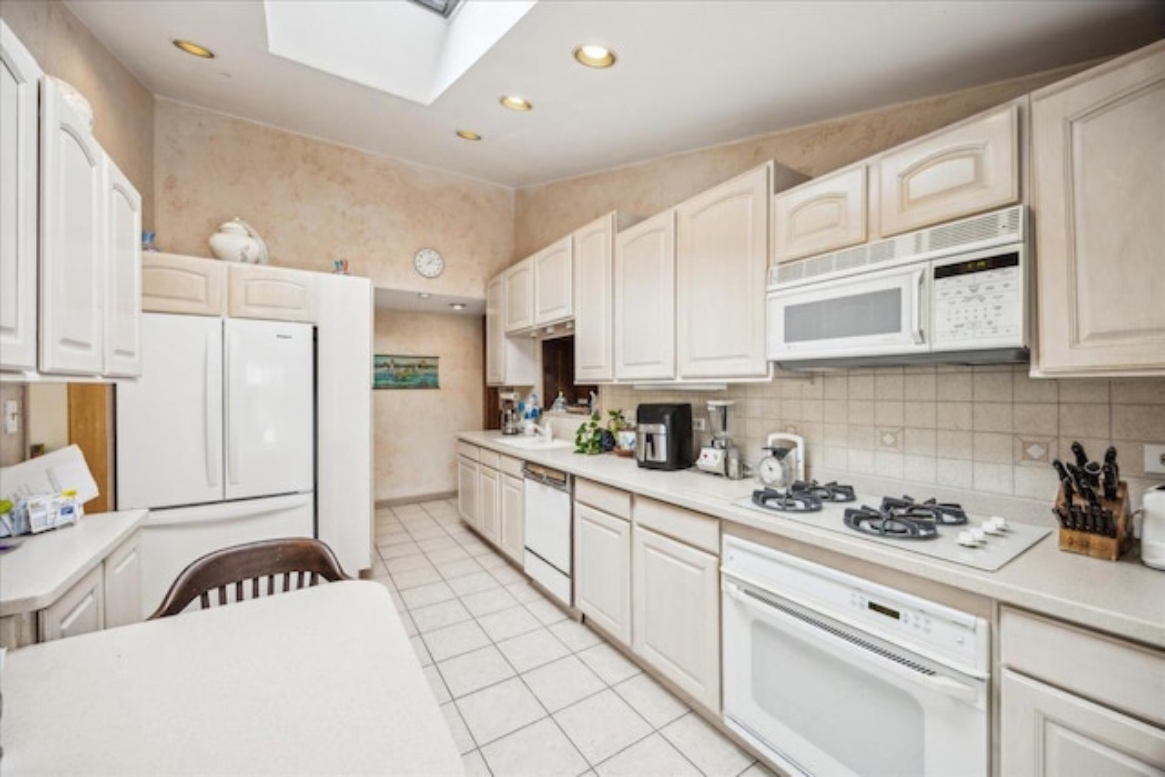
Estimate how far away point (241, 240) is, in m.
2.988
